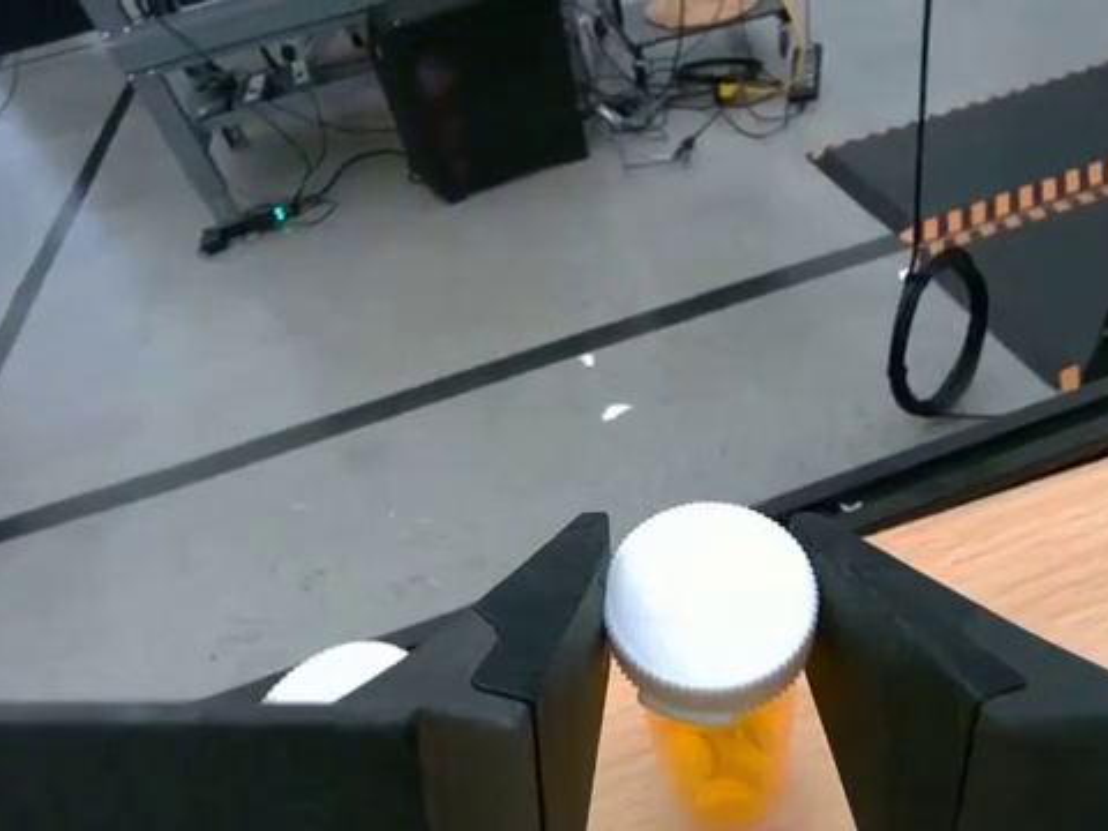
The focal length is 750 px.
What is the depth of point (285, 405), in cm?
160.5
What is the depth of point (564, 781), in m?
0.07
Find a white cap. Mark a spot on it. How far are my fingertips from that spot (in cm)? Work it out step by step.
Where the fingertips would meet: pixel (694, 554), depth ≈ 11.0 cm
White cap: pixel (714, 589), depth ≈ 8.6 cm
Forward = object depth - fingertip depth = 8.6 - 11.0 = -2.4 cm
Right of the fingertips ≈ 0.0 cm
Down from the fingertips ≈ 0.0 cm
Total distance = sqrt(forward^2 + right^2 + down^2) = sqrt((-2.4)^2 + 0.0^2 + 0.0^2) = 2.4 cm
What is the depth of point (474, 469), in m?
1.39
